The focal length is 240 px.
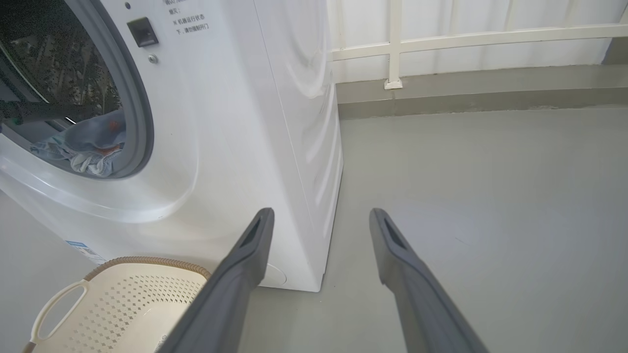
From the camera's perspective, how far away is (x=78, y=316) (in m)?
0.380

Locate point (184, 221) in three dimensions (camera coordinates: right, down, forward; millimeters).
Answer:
(-186, 65, 343)

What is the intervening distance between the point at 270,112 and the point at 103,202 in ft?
1.175

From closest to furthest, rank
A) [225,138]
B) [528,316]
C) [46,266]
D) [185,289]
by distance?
[225,138]
[528,316]
[185,289]
[46,266]

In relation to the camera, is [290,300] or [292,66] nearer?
[292,66]

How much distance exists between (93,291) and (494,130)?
1035 mm

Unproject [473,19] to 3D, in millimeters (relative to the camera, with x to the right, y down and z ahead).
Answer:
(518, -508, 751)

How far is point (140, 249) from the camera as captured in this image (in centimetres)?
44.0

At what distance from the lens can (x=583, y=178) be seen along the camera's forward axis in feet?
1.711

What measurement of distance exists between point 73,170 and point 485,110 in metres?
1.057

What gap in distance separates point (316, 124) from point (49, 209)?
19.45 inches

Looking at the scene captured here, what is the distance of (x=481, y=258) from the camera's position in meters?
0.438

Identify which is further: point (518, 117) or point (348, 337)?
point (518, 117)

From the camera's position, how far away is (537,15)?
71.3 cm

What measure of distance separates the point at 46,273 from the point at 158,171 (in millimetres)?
644

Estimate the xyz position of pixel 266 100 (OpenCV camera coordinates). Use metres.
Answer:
(-0.043, -0.069, 0.220)

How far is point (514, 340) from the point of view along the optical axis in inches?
13.21

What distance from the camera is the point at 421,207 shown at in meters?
0.549

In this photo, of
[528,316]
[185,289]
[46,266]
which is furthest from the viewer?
[46,266]

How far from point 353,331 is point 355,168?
41.2 cm

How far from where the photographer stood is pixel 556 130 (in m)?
0.657

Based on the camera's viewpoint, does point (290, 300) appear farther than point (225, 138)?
Yes

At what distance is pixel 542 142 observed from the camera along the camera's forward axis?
0.633m
